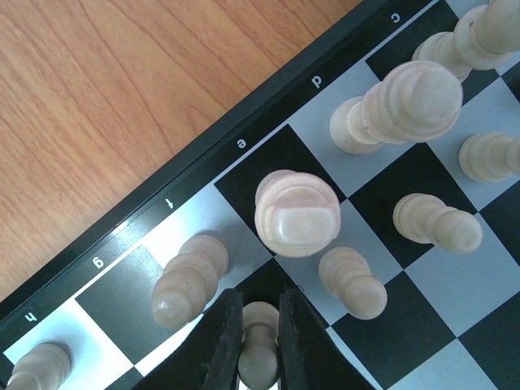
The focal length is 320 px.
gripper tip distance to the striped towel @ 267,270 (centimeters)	Not in frame
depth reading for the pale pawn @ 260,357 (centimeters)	8.1
